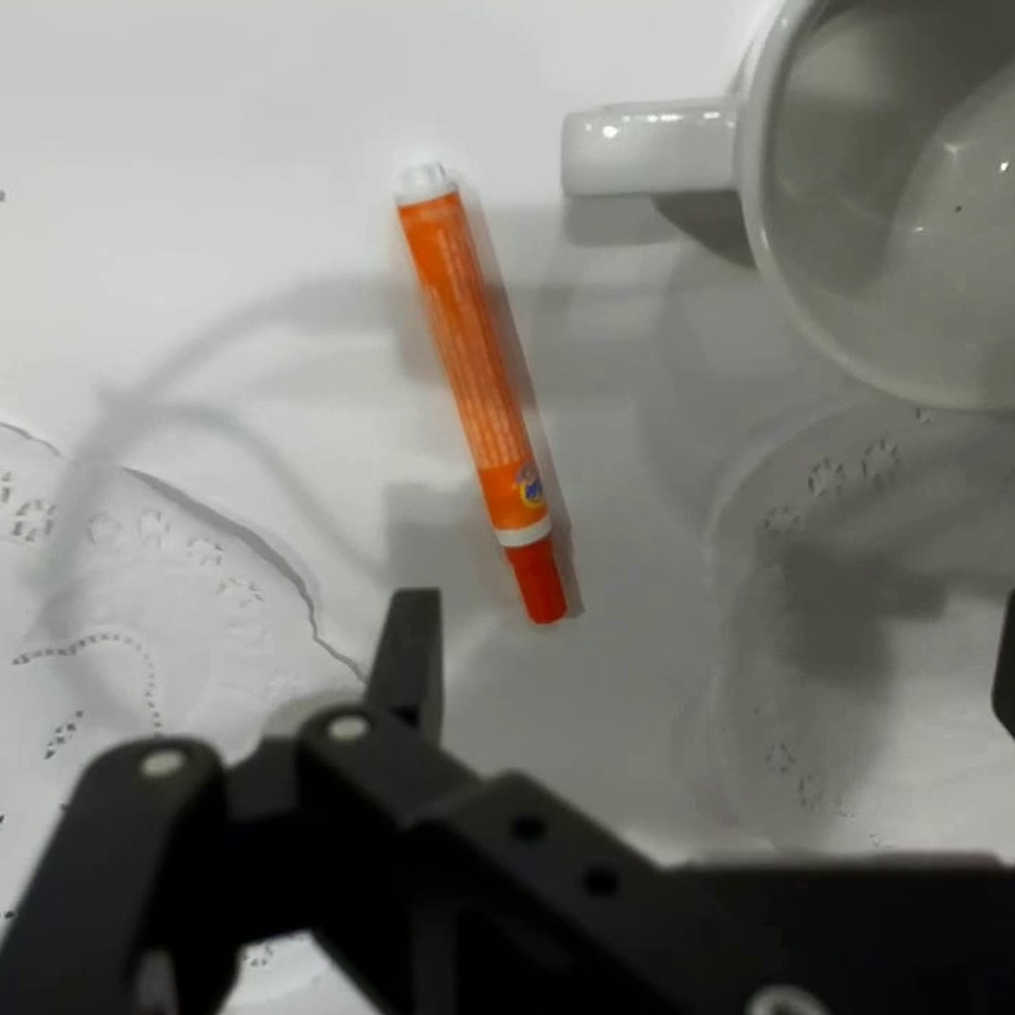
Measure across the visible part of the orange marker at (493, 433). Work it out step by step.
Real size ≈ 13.4 cm
Endpoints: (417, 166), (548, 621)
Apparent size = sqrt((548 - 417)^2 + (621 - 166)^2) = 473 px
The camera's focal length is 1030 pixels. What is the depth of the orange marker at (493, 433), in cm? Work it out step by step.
Distance = focal length * real size / apparent size = 1030 * 13.4 / 473 = 29.2 cm
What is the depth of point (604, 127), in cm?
19.4
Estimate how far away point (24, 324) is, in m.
0.284
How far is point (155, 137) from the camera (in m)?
0.263
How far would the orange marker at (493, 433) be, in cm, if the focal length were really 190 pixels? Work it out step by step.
Distance = focal length * real size / apparent size = 190 * 13.4 / 473 = 5.4 cm
